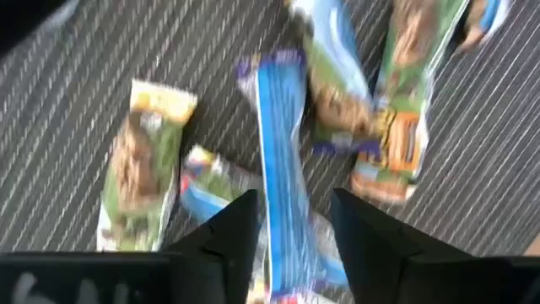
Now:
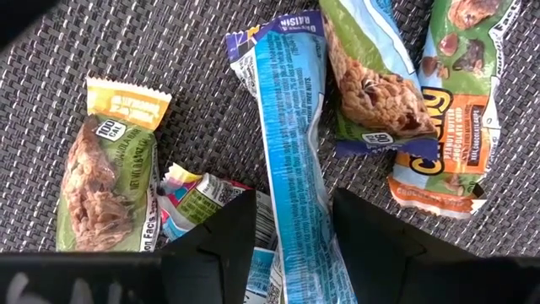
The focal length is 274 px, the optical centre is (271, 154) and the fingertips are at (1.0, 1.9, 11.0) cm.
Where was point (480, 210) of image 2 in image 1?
[412, 194]
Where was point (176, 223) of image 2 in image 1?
[192, 191]
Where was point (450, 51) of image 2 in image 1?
[394, 81]
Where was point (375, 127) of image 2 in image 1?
[340, 129]
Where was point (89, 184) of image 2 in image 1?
[132, 159]
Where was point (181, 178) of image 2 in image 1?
[200, 158]
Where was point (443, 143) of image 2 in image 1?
[388, 147]
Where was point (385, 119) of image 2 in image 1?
[346, 124]
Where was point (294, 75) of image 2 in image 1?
[284, 94]
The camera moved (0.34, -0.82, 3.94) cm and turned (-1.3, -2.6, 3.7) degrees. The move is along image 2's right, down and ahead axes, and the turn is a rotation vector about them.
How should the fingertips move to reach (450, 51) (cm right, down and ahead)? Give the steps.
Same point in image 1: (394, 81)
Lens distortion: small
Without the rotation = (394, 81) rotated by (1.3, 2.6, -3.7) degrees = (405, 64)
Disparity in x = 405 − 450 = -45 px
Pixels from centre = 405 − 271 = 134 px
Depth = (focal length × move right − pixels from centre × move ahead) ÷ disparity = (274 × 0.34 − 134 × 3.94) ÷ (-45) = (93.16 − 527.96) ÷ (-45) = -434.8 ÷ (-45) = 9.7 cm
Right of the camera = (x − centre x) × depth ÷ focal length = (450 − 271) × 9.7 ÷ 274 = 6.3 cm
Down from the camera = (y − centre y) × depth ÷ focal length = (51 − 154) × 9.7 ÷ 274 = -3.6 cm
Offset = (right, down, depth) − fingertips = (6.3, -3.6, 9.7) − (1.0, 1.9, 11.0) = (5.3, -5.5, -1.3) cm
If I closed now, would that point be between the fingertips? no
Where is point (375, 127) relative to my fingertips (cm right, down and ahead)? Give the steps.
Same point in image 1: (340, 129)
Lens distortion: small
Without the rotation = (340, 129) rotated by (1.3, 2.6, -3.7) degrees = (352, 117)
Disparity in x = 352 − 375 = -23 px
Pixels from centre = 352 − 271 = 81 px
Depth = (focal length × move right − pixels from centre × move ahead) ÷ disparity = (274 × 0.34 − 81 × 3.94) ÷ (-23) = (93.16 − 319.14) ÷ (-23) = -225.98 ÷ (-23) = 9.8 cm
Right of the camera = (x − centre x) × depth ÷ focal length = (375 − 271) × 9.8 ÷ 274 = 3.7 cm
Down from the camera = (y − centre y) × depth ÷ focal length = (127 − 154) × 9.8 ÷ 274 = -1.0 cm
Offset = (right, down, depth) − fingertips = (3.7, -1.0, 9.8) − (1.0, 1.9, 11.0) = (2.7, -2.9, -1.2) cm
If I closed now, would that point be between the fingertips? no
